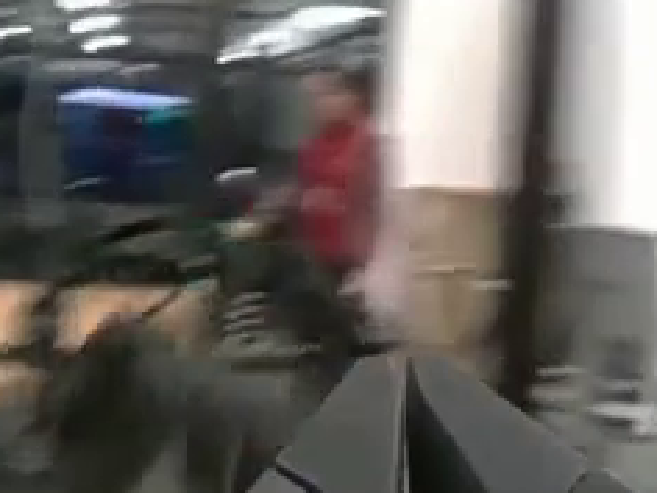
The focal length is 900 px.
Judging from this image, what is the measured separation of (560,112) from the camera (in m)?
0.717

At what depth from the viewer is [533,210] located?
724 millimetres

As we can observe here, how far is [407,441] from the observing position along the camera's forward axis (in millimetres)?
88

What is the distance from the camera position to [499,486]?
0.072 meters
